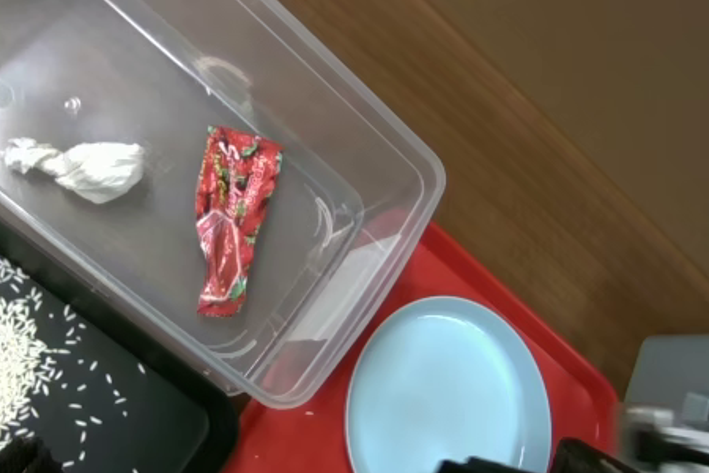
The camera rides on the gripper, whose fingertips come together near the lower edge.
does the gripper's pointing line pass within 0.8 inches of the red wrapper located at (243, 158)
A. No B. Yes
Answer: A
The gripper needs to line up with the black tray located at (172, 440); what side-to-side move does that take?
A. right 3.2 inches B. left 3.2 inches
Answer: B
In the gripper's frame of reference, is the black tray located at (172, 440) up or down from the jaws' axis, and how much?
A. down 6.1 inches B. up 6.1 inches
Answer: A
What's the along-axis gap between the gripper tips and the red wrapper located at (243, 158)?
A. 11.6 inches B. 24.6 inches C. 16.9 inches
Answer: A
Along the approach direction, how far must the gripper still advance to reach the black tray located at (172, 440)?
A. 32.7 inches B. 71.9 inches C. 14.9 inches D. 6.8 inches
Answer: D
